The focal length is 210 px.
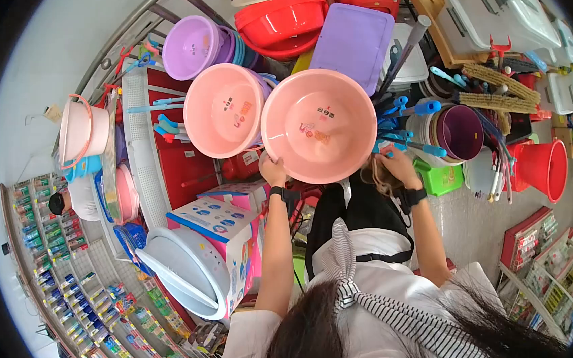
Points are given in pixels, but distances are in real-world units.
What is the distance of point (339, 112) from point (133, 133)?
950 mm

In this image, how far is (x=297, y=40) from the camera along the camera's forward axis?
2.897 feet

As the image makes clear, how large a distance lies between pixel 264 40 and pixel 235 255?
0.851m

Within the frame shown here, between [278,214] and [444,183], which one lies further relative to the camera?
[444,183]

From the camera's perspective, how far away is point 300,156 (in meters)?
0.732

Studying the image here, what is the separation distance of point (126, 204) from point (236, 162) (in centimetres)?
84.9

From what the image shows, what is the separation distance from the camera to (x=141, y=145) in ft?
2.767

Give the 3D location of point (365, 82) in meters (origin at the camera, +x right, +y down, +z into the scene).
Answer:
(0.273, -0.343, 0.633)

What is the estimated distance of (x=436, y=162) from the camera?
28.51 inches

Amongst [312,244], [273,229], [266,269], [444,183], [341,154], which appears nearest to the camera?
[266,269]

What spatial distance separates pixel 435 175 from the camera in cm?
93.0

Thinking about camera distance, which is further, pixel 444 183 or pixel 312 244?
pixel 444 183

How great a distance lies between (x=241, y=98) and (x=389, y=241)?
0.722 metres

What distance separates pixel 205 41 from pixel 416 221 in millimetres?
1092

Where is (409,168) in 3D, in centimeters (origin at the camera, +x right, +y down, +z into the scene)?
(28.3, -2.5, 41.3)

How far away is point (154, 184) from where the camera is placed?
89.2cm

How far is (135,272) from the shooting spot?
1.644m

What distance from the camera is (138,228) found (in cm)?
72.0

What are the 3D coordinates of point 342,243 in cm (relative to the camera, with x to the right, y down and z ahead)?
(11.2, 13.2, 39.5)

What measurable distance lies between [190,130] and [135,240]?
53.4 centimetres

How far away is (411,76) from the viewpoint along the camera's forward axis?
0.736 m

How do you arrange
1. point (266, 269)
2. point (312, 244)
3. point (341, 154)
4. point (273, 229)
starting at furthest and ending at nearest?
point (341, 154), point (312, 244), point (273, 229), point (266, 269)

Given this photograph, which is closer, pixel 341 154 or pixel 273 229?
pixel 273 229
